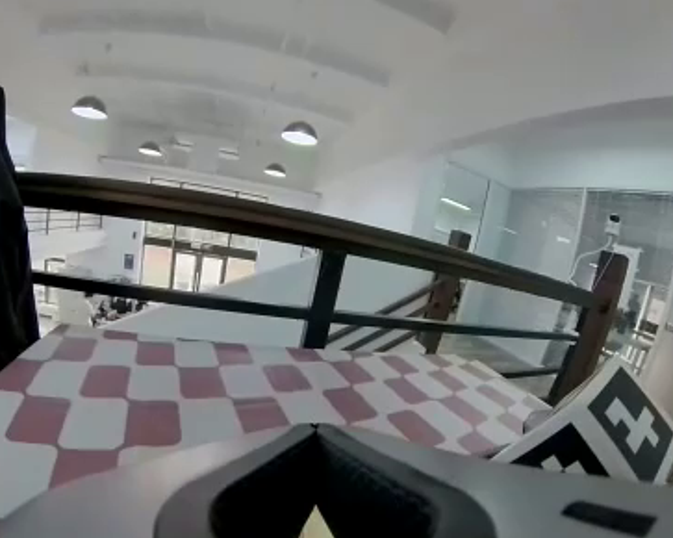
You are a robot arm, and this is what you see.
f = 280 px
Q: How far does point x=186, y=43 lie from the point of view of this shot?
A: About 10.0ft.
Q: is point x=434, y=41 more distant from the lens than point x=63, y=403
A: Yes.
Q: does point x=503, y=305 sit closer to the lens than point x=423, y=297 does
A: No.
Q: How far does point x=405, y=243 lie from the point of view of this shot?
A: About 2.3ft.
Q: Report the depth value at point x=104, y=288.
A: About 1.7ft.
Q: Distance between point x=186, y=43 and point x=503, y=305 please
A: About 19.3ft.
